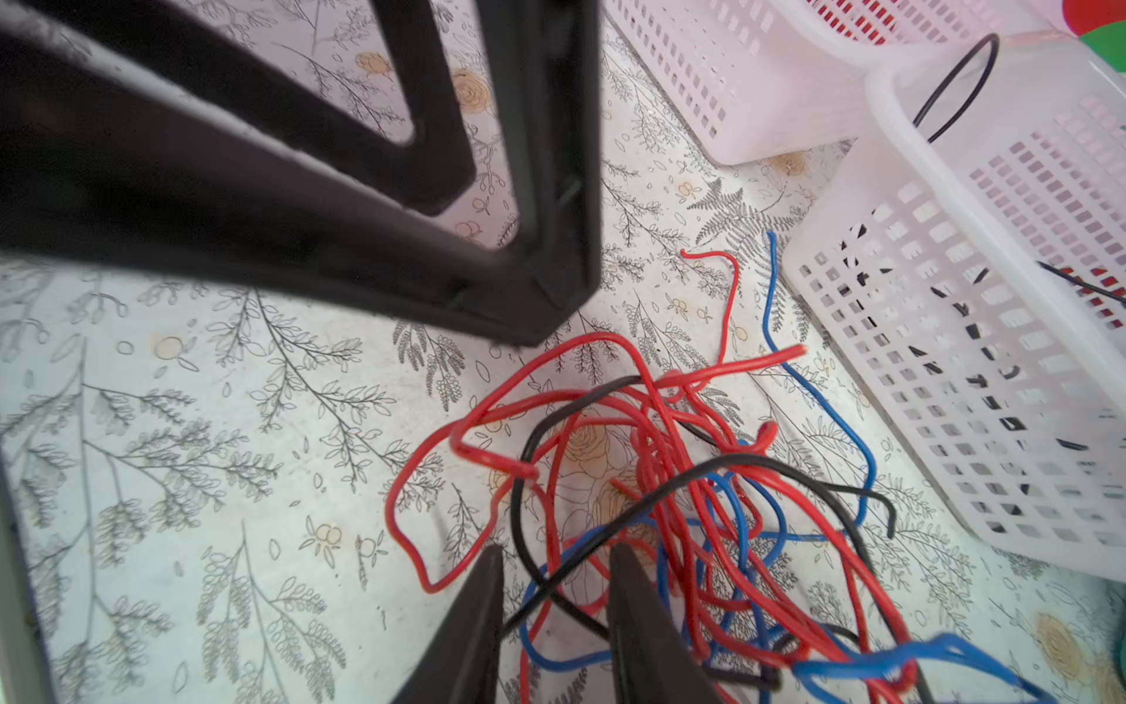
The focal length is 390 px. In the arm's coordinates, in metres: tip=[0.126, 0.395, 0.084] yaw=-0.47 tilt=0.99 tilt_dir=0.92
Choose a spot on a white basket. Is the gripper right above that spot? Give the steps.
White basket: pixel (979, 348)
Going straight down, the gripper lands at: (503, 568)
Gap right in the image ≈ 0.192 m
Gap up in the image ≈ 0.079 m
Image right, in the arm's axes = (cos(yaw), sin(yaw)) = (cos(-0.47), sin(-0.47)) = (0.892, -0.453)
Image up, in the arm's axes = (-sin(yaw), cos(yaw)) = (0.453, 0.892)
Move = gap right × image right + gap up × image up = 0.192 × (0.892, -0.453) + 0.079 × (0.453, 0.892) = (0.207, -0.017) m
Goal = tip + move = (0.126, 0.395) + (0.207, -0.017) = (0.333, 0.378) m
Distance to move = √(0.207² + (-0.017)²) = 0.208 m
Lined up (within 0.02 m)? 0.208 ≥ 0.02, so no
